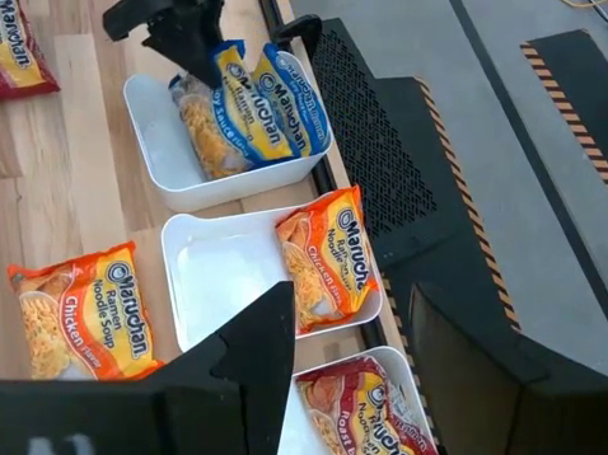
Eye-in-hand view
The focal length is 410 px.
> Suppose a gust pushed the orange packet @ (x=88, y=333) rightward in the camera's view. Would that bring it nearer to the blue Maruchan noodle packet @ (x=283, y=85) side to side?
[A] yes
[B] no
A
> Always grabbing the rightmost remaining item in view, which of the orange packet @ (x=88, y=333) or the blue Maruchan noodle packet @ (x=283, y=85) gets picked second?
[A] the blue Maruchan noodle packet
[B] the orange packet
B
